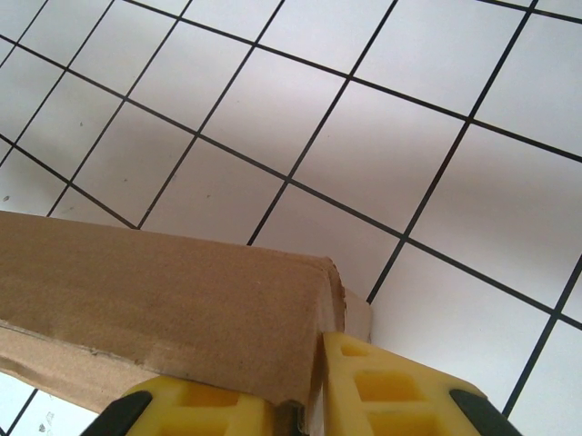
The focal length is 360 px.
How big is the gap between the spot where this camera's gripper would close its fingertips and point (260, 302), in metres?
0.02

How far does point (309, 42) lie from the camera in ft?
1.03

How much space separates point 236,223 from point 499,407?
215mm

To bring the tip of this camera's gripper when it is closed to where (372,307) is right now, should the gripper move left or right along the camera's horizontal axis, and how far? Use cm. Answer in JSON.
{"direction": "right", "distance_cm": 5.4}

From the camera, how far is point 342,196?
272 millimetres

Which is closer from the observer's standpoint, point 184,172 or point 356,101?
point 356,101

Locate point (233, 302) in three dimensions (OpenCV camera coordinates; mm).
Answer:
(-14, 19, 85)

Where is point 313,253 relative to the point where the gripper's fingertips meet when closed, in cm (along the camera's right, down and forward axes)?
(1.5, -1.1, 17.4)

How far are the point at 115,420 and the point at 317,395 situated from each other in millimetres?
42

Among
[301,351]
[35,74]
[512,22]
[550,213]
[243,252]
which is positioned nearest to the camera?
[301,351]

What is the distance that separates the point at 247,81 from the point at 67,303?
0.28m

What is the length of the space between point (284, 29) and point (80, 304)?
312 mm

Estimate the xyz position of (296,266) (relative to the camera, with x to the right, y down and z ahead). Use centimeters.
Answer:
(0.1, 1.2, 9.2)

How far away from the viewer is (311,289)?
0.285ft

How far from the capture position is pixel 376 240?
0.843ft

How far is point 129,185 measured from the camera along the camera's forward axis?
32.8 cm

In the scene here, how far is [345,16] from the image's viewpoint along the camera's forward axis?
312mm

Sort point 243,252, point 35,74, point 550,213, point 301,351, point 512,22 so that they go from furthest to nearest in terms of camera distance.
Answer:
1. point 35,74
2. point 512,22
3. point 550,213
4. point 243,252
5. point 301,351

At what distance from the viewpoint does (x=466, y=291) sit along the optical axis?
0.23 m

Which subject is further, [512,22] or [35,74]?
[35,74]

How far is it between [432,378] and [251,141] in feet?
0.87

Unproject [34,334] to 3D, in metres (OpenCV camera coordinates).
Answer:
(-0.063, 0.028, 0.087)

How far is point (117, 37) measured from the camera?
0.38m

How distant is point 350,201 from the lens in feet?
0.88

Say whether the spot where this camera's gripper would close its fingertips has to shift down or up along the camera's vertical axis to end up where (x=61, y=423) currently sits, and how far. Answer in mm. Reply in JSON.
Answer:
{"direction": "down", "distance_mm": 128}

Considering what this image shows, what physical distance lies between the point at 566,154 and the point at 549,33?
97 mm

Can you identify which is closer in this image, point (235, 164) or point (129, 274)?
point (129, 274)
